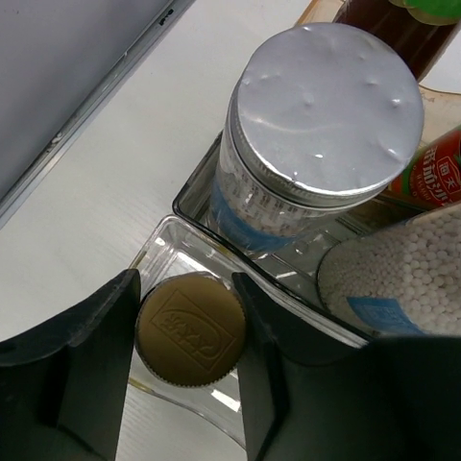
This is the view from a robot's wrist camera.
My fingers vs the silver lid near (326, 114): how far apart, left to right (cm)? Answer: right by 4.2
Is the dark bottle near (418, 28) sitting left or right of the fingertips? Answer: right
Distance from the jaw tips to the silver lid near (326, 114) along the approach axis (cm)? Answer: 1.4
